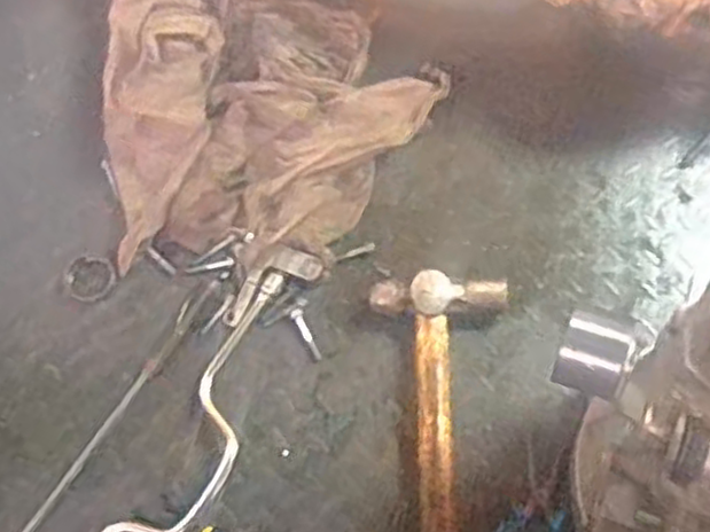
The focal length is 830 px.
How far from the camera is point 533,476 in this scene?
0.77 metres

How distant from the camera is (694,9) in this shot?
0.73 m

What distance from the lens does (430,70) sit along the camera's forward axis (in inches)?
35.12

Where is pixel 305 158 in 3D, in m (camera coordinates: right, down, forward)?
(-0.050, -0.109, 0.850)

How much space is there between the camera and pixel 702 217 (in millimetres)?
855

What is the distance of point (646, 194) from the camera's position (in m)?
0.86

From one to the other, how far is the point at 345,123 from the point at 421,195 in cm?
11.1

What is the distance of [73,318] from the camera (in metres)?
0.84

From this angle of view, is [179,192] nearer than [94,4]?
Yes

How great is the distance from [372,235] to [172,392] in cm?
25.6

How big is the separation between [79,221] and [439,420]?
421 millimetres

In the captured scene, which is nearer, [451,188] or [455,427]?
[455,427]

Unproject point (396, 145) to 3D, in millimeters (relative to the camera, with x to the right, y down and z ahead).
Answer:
(43, -125, 861)

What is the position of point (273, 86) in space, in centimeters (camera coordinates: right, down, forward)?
(-8.1, -17.9, 83.4)

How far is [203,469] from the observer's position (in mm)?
774

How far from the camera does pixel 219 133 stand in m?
0.83

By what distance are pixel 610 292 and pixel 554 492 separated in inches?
8.42

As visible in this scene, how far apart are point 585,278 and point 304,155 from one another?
31.5 centimetres

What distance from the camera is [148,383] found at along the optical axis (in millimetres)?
813

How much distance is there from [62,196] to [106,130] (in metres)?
0.08
